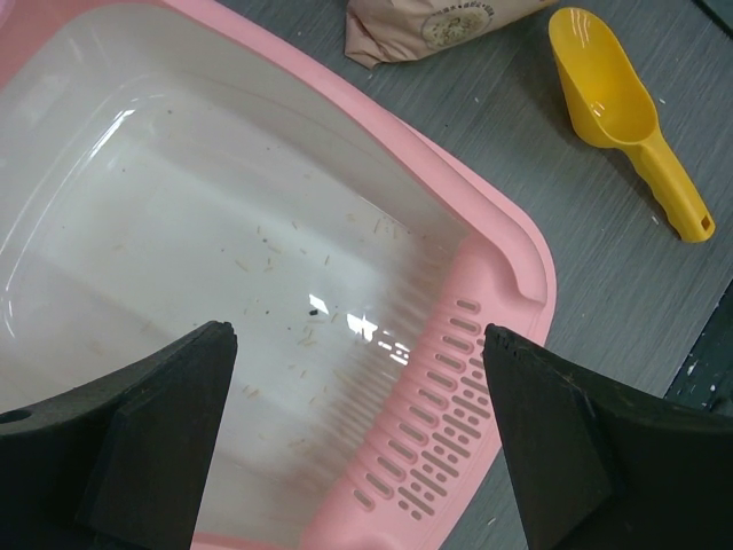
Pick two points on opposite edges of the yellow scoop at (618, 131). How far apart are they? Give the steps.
Real size: about 5.4 cm
Edges: (594, 146), (655, 111)
Apparent size = sqrt((655 - 594)^2 + (146 - 111)^2) = 70 px
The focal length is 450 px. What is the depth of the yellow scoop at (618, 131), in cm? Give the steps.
Distance = focal length * real size / apparent size = 450 * 5.4 / 70 = 34.7 cm
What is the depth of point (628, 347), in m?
0.393
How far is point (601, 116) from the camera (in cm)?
37.5
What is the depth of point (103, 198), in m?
0.324
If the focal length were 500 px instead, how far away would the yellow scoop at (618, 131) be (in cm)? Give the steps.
Distance = focal length * real size / apparent size = 500 * 5.4 / 70 = 38.6 cm
